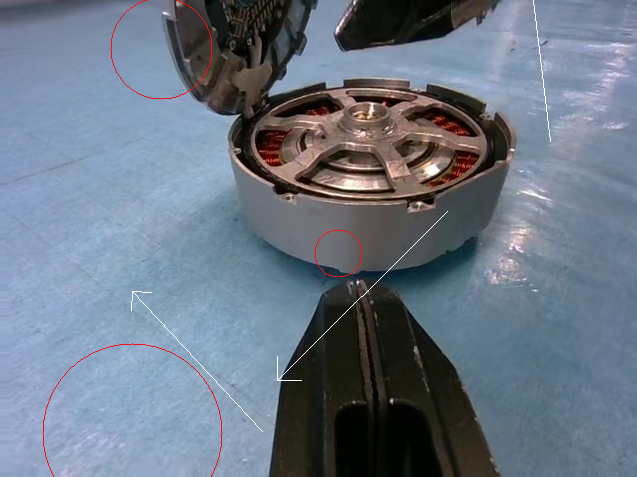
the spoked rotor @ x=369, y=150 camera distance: 13 cm.
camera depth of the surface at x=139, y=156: 20 cm.
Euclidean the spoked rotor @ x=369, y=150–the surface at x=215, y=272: 7 cm.
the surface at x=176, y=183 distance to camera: 18 cm.
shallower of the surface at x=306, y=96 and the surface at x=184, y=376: The surface at x=184, y=376.
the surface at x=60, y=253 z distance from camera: 14 cm.
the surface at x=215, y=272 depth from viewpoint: 14 cm.
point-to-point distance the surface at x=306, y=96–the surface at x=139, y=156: 9 cm.
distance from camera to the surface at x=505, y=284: 13 cm.
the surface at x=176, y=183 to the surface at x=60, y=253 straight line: 5 cm.
